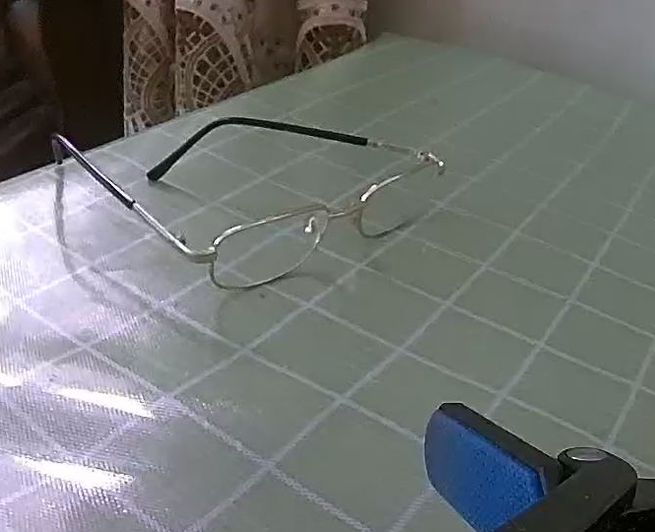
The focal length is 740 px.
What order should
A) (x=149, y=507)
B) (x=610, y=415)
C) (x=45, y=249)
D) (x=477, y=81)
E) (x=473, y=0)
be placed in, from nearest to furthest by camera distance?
(x=149, y=507), (x=610, y=415), (x=45, y=249), (x=477, y=81), (x=473, y=0)

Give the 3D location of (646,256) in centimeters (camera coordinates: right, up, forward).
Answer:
(14.1, 0.3, 30.2)

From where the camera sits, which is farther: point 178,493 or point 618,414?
point 618,414

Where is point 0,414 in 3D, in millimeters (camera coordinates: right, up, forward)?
(-89, -42, 187)

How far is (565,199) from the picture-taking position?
0.343m

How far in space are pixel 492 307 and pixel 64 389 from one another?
0.148 meters

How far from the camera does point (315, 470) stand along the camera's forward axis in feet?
0.613

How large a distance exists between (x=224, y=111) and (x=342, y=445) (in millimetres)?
254

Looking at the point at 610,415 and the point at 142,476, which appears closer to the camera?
the point at 142,476

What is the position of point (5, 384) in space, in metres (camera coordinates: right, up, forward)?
(-0.092, -0.036, 0.198)

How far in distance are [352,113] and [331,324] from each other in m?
0.204

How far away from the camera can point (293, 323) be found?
241 mm

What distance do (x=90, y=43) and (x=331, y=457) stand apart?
55.3cm

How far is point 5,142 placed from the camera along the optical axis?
2.087 ft

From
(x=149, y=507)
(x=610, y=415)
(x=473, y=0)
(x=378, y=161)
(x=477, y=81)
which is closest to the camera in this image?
(x=149, y=507)

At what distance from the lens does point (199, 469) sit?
0.597 ft

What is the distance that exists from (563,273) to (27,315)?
201mm

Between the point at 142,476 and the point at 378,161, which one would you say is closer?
the point at 142,476

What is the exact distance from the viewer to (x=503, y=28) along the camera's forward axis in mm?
579

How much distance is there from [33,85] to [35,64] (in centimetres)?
2.2

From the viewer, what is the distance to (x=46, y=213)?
283 mm

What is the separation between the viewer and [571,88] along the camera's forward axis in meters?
0.506

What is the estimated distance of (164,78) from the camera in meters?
0.596
